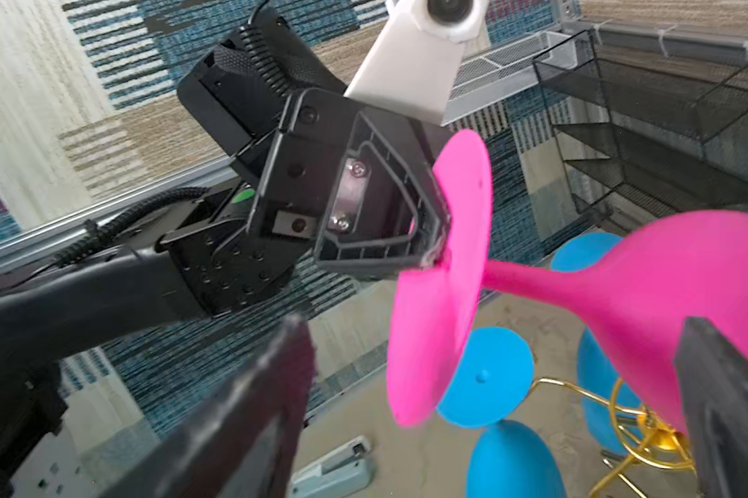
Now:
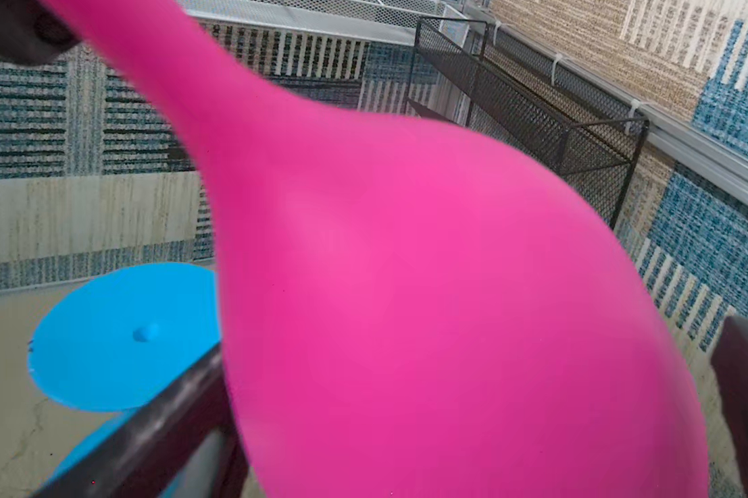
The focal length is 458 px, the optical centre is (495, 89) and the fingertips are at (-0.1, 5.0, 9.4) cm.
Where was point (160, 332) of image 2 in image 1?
[489, 373]
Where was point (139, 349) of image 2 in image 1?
[482, 386]
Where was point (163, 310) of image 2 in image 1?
[483, 360]
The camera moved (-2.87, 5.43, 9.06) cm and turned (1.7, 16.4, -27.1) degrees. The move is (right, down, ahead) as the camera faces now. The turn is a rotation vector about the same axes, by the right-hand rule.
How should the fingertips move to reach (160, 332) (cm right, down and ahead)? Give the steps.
Same point in image 1: (489, 373)
Lens distortion: small, but non-square pixels can throw off triangulation
Estimated depth ≈ 20.4 cm
Right of the camera ≈ -15.0 cm
Down from the camera ≈ 10.2 cm
Offset = (right, down, depth) - fingertips = (-15.0, 10.2, 20.4) - (-0.1, 5.0, 9.4) = (-14.9, 5.2, 11.0) cm
Between the fingers? no
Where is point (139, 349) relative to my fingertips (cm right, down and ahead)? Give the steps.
Same point in image 1: (482, 386)
Lens distortion: small, but non-square pixels can throw off triangulation
Estimated depth ≈ 19.5 cm
Right of the camera ≈ -15.2 cm
Down from the camera ≈ 10.4 cm
Offset = (right, down, depth) - fingertips = (-15.2, 10.4, 19.5) - (-0.1, 5.0, 9.4) = (-15.1, 5.4, 10.1) cm
Between the fingers? no
